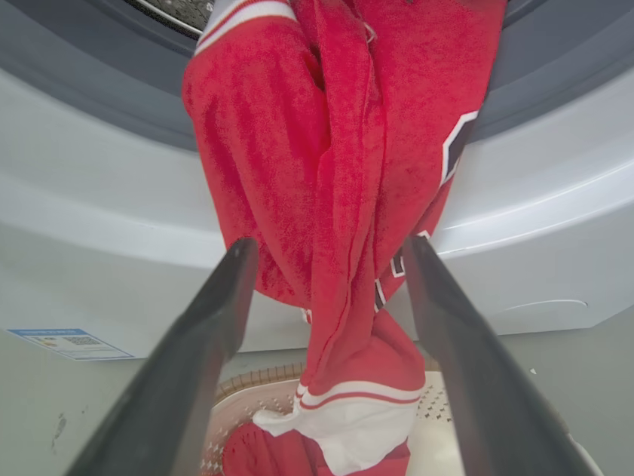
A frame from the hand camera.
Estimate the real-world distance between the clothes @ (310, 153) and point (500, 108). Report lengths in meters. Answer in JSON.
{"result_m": 0.094}
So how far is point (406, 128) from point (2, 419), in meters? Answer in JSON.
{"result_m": 0.550}
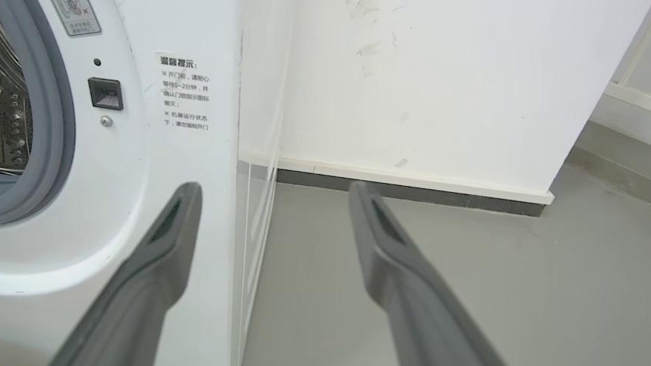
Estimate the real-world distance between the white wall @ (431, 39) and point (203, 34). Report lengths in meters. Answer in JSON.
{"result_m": 0.708}
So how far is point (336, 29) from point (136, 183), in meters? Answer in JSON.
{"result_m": 0.645}
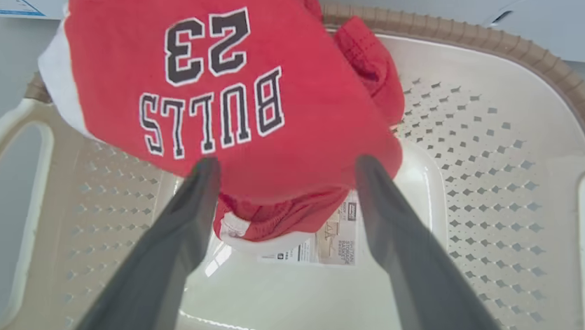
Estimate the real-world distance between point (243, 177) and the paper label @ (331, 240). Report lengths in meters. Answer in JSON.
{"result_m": 0.193}
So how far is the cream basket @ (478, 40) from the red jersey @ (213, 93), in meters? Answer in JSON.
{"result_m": 0.142}
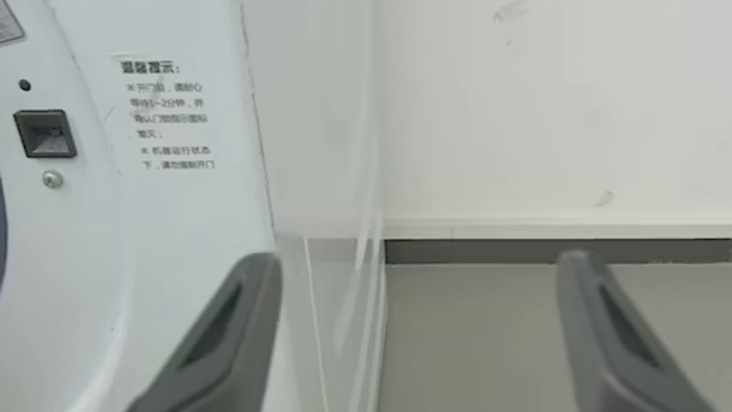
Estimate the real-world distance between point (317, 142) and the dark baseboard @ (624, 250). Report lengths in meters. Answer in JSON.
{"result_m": 0.708}
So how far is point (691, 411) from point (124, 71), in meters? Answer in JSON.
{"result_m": 0.253}
